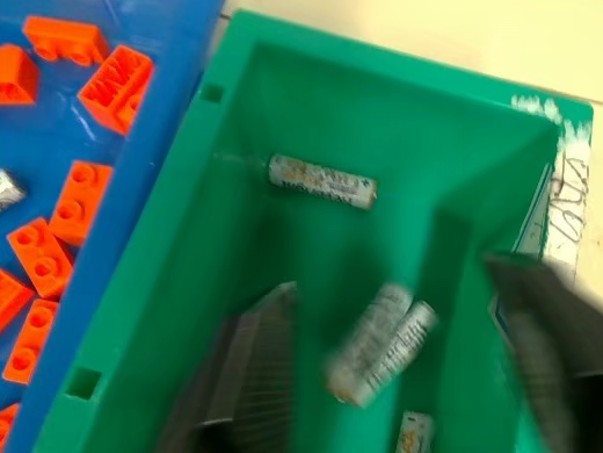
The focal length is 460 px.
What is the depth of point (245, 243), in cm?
20.0
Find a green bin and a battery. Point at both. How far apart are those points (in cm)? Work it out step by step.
Green bin: pixel (459, 159), depth ≈ 17.9 cm
Battery: pixel (291, 173), depth ≈ 20.5 cm
Difference in the image plane ≈ 6.9 cm
Depth difference = 20.5 - 17.9 = 2.6 cm
Total distance = sqrt(difference in the image plane^2 + depth difference^2) = sqrt(6.9^2 + 2.6^2) = 7.4 cm
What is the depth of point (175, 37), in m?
0.162
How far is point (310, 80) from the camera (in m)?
0.159
